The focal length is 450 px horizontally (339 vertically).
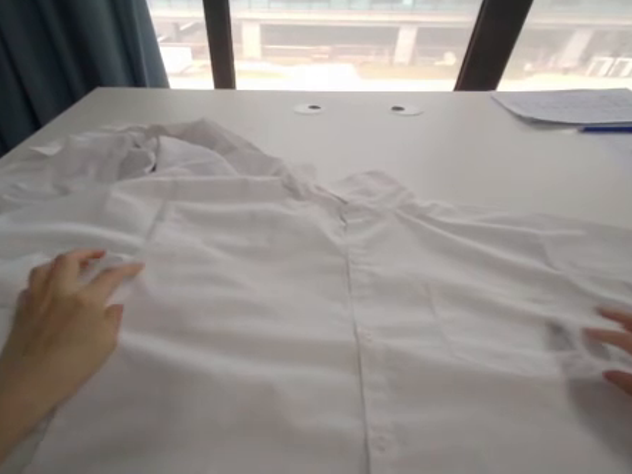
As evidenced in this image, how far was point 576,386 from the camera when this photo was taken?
38.5cm

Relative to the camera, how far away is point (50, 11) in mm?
1052

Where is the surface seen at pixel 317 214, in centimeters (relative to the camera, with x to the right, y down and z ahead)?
(-0.1, -3.7, 53.3)

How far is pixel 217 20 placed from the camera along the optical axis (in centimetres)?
121.9

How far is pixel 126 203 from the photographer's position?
47.4 centimetres

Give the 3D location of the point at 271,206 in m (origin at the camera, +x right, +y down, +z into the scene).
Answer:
(-0.055, -0.050, 0.523)

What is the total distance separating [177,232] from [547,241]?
0.418 m

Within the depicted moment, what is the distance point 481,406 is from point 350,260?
209 millimetres

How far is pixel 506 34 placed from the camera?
1281 mm

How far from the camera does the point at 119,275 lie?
0.333 metres

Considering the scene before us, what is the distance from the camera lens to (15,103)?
1.176 metres

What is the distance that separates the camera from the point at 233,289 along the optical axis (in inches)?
16.57

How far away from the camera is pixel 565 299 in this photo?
475mm

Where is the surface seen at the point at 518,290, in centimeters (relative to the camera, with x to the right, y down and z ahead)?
(20.3, 7.1, 48.1)
